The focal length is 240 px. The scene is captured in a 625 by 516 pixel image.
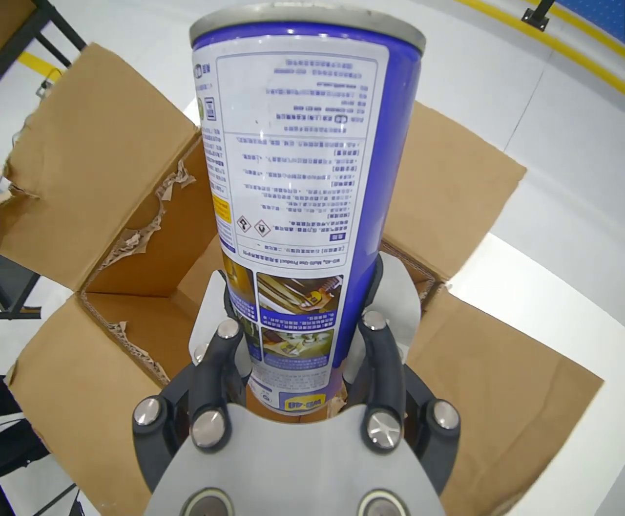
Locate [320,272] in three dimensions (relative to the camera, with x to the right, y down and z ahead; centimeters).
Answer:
(0.5, 0.5, 7.3)

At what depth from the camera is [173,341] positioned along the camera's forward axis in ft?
0.965

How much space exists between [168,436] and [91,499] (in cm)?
25.6

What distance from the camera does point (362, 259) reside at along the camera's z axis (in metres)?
0.079

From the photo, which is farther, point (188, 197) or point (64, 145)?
point (188, 197)

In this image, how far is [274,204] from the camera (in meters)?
0.061

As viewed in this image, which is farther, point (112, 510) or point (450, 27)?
point (450, 27)

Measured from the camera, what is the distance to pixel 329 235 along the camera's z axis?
0.067 metres

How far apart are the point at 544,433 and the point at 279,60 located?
254mm

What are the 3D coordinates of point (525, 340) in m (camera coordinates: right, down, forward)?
(0.170, 0.062, 0.171)

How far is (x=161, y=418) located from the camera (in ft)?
0.218

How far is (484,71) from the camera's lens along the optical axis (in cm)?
106.9

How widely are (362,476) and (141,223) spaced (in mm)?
311

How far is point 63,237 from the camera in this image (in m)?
0.230

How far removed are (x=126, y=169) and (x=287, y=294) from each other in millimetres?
268

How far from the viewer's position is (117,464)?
0.197 metres
